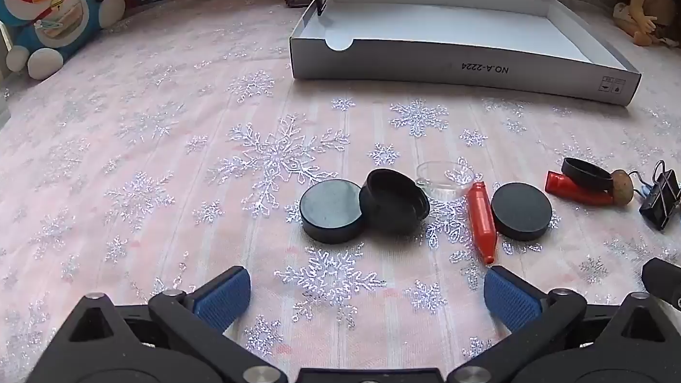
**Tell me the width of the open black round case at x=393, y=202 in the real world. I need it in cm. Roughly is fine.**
About 3 cm.

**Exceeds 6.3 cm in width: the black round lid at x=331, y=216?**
no

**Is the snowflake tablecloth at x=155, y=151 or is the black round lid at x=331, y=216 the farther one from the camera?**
I'd go with the snowflake tablecloth.

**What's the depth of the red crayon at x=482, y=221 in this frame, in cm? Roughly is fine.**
Its depth is about 17 cm.

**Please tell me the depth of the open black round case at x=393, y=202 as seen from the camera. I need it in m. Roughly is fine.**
Depth: 0.17 m.

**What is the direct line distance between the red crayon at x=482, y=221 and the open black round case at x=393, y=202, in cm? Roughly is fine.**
4 cm or so.

